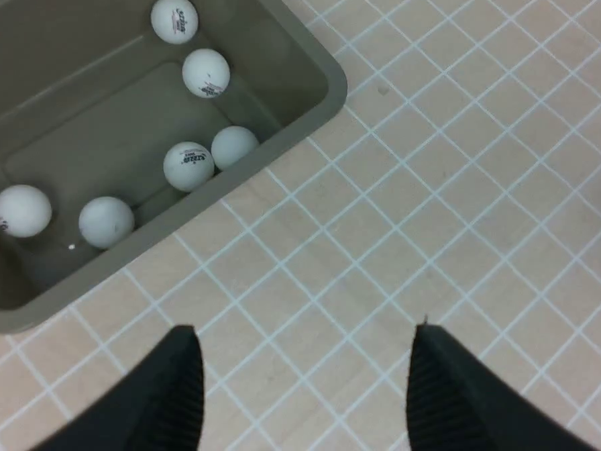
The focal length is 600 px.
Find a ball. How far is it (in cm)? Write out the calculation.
Pixel: (204, 66)
Edge pixels: (206, 49), (206, 98)
Span in pixels = 98 − 49 = 49 px
Actual span ≈ 4.0 cm
Depth = focal length × actual span / span in pixels = 600 × 4.0 / 49 = 49.0 cm
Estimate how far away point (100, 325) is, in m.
0.458
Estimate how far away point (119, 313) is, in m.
0.463
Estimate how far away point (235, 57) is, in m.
0.531
